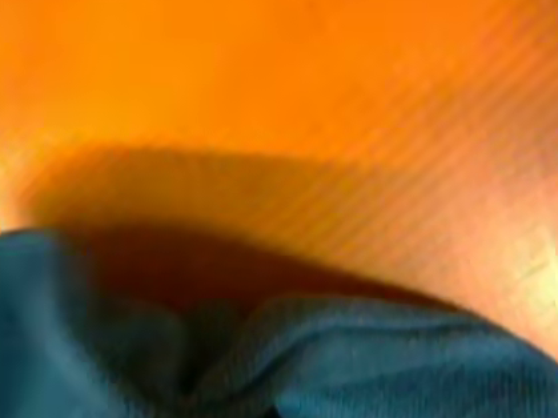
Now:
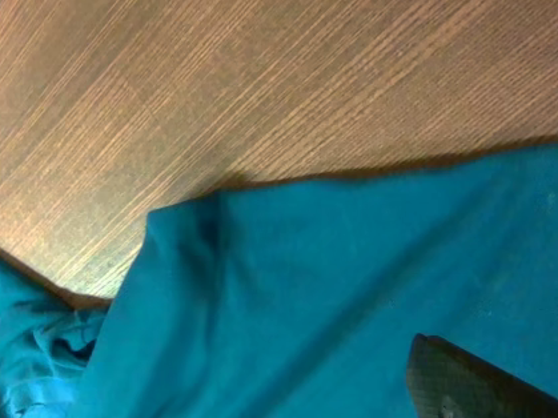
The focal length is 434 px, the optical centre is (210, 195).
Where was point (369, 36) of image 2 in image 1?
out of view
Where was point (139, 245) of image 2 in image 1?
out of view
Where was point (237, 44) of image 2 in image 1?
out of view
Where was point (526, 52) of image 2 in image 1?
out of view
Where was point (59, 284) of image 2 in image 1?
out of view
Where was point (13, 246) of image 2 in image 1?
out of view
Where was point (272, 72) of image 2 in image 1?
out of view
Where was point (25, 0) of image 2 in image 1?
out of view
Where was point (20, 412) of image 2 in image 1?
out of view
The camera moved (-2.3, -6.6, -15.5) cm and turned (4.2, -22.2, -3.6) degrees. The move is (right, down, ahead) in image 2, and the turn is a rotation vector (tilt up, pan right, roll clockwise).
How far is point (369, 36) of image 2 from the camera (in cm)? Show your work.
Match in image 1: out of view, so can't triangulate
Depth ≈ 22.4 cm
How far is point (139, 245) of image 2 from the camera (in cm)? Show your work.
Match in image 1: out of view, so can't triangulate
Depth ≈ 30.0 cm
